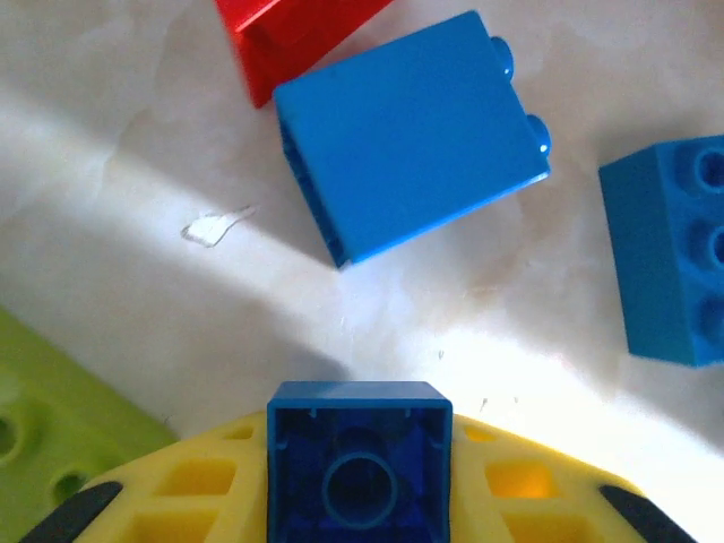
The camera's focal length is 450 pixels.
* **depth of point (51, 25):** 9.9 cm
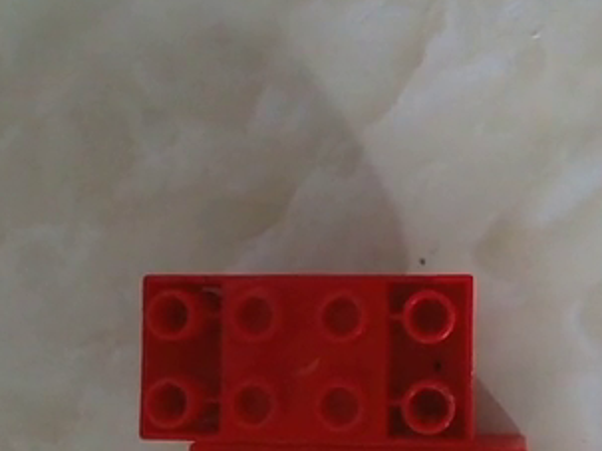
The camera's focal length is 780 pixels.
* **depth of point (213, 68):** 17.9 cm
